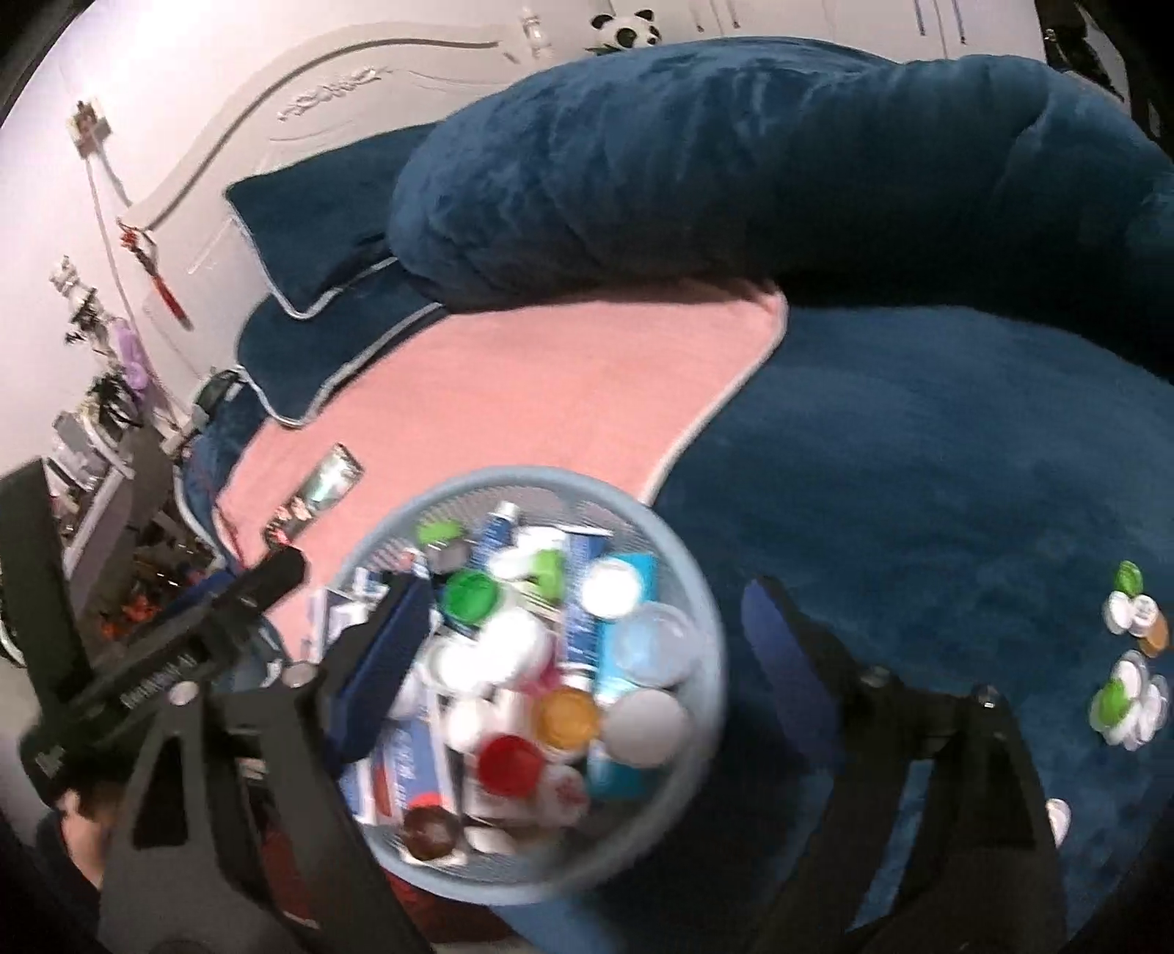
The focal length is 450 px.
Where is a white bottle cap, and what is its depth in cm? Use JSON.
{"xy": [609, 591], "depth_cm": 20.9}
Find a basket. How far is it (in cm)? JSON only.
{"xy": [593, 853], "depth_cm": 14.2}
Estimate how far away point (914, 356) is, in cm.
33.7
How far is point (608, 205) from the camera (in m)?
0.425
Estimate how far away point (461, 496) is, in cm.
29.2
